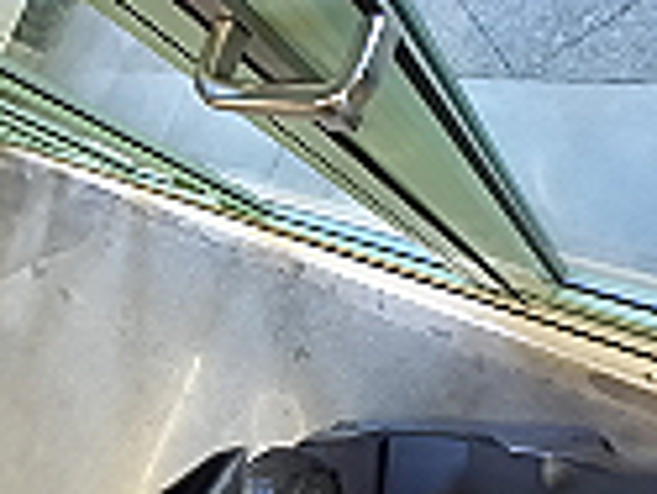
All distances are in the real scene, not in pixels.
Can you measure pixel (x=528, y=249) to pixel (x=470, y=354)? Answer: 0.53 metres
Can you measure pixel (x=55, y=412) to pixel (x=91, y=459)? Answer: 0.39 metres
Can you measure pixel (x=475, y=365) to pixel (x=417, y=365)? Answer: 0.15 metres
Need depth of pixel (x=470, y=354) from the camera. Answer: 1.18 metres
